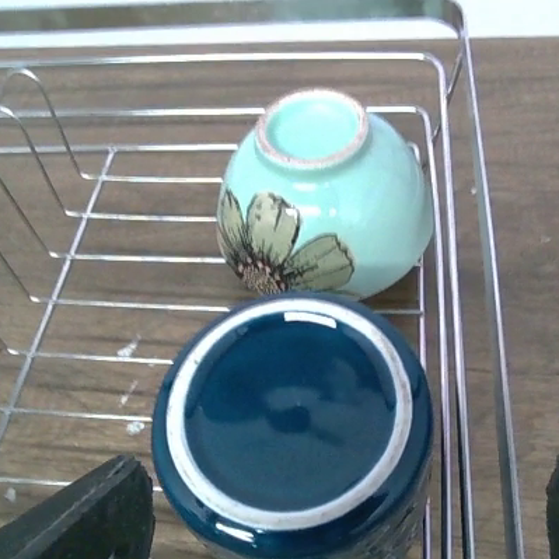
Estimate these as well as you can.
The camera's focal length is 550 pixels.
The gap from the gripper tips to the mug at pixel <294, 409> is around 65 millimetres.
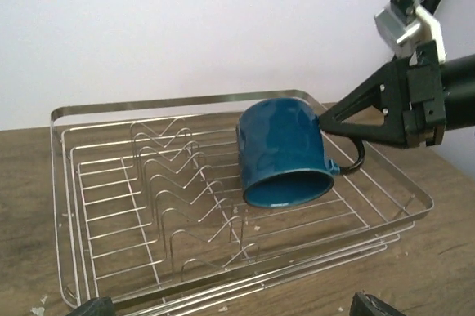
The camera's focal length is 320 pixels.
The gap from the gripper tips to the mug at pixel <286, 169> is around 194 millimetres.
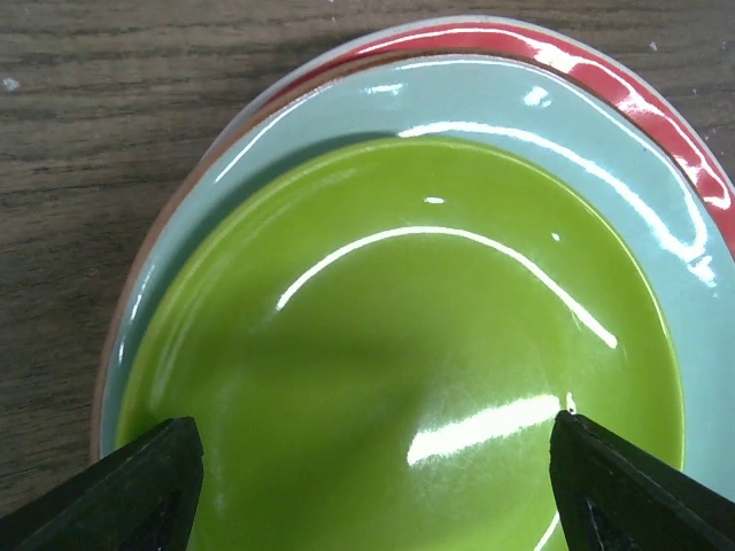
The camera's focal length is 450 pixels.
The gap from the gripper tips to the green plate at pixel <376, 339> is around 34 millimetres.
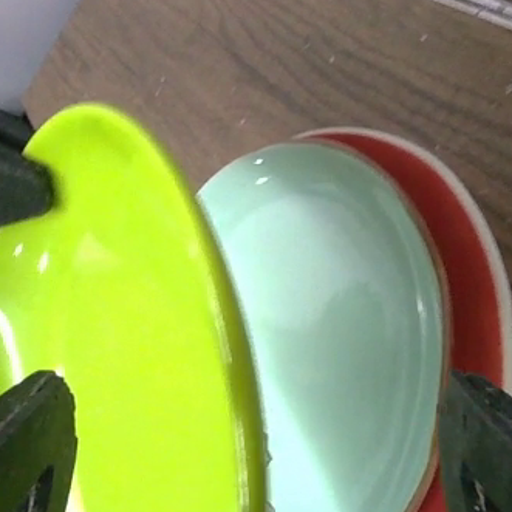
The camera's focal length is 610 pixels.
The gap from the gripper tips to the red round plate at pixel <483, 313> is around 128 millimetres.
